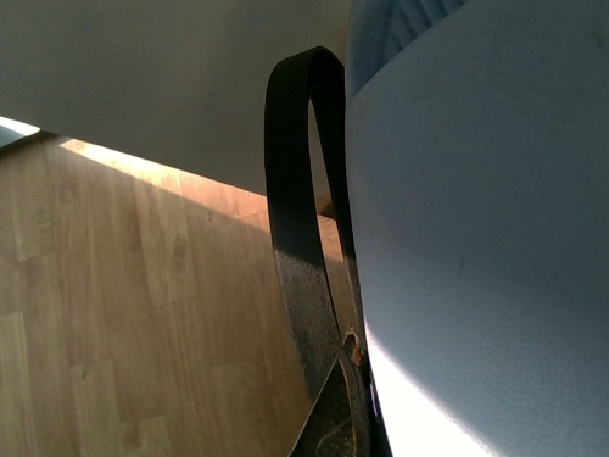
For point <59, 219> versus point <361, 368>, closer to the camera is point <361, 368>.
Point <313, 433> appears at a camera distance of 2.8 inches.
The z-distance from the camera to point <362, 429> is 2.8 inches.
Between point <470, 76> and point <200, 241>, the greater distance from the camera belongs to point <200, 241>.
Point <417, 343> sits 3.0 inches from the camera.
distance from point <200, 241> to point <417, 343> is roughly 31.3 inches
